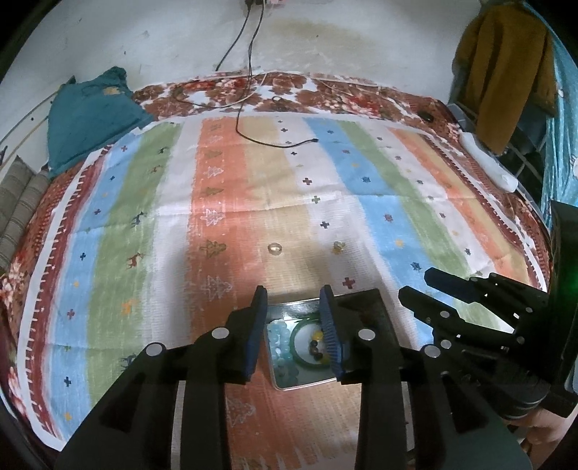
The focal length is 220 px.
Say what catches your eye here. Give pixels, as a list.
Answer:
- pale blue bracelet (280,338)

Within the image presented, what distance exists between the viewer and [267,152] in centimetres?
49.1

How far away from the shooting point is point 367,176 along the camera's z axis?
483mm

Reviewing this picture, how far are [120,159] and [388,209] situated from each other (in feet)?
2.185

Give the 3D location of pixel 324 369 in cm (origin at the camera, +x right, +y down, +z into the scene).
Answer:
(3.9, 16.1, 23.9)

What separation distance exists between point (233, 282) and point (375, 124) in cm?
75.2

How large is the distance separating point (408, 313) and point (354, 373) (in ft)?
0.931

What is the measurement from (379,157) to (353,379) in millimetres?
610

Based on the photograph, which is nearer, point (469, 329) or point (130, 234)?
point (469, 329)

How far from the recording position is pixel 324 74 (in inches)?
32.30

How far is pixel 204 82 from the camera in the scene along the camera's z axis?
0.702 metres

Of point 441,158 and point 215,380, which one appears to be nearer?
point 215,380

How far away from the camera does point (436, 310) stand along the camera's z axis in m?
0.126

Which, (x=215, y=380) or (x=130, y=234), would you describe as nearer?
(x=215, y=380)

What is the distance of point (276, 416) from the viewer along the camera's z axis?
192mm

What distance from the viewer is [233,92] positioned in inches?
26.91

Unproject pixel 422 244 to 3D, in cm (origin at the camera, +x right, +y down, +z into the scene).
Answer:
(25.8, 1.1, 38.8)

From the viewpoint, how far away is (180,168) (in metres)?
0.421
